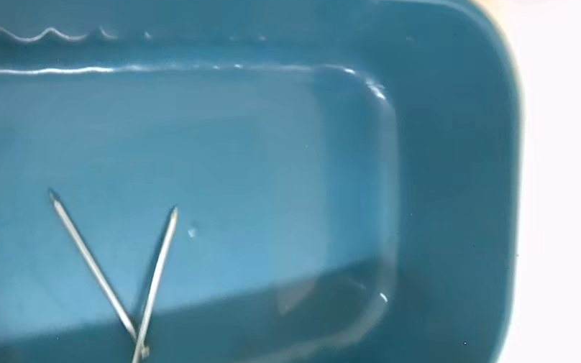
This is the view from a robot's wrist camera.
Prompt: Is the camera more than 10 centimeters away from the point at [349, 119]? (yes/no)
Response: Yes.

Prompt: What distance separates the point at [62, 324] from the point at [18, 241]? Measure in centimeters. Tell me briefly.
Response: Looks like 3.6 centimeters.

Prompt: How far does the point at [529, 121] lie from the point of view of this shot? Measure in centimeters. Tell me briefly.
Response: Roughly 32.2 centimeters from the viewpoint.

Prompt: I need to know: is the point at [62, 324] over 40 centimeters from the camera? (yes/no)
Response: No.

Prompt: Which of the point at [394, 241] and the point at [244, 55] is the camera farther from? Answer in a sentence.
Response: The point at [394, 241] sits farther back.

